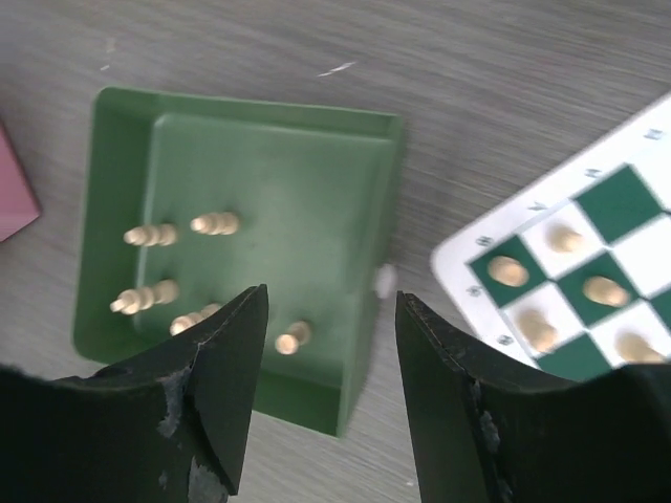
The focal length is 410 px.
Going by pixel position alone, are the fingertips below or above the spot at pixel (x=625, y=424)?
above
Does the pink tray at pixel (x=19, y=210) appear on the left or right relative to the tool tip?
left
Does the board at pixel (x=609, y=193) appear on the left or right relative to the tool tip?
right
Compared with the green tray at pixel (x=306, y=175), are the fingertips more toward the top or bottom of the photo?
bottom
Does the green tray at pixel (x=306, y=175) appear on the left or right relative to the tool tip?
left
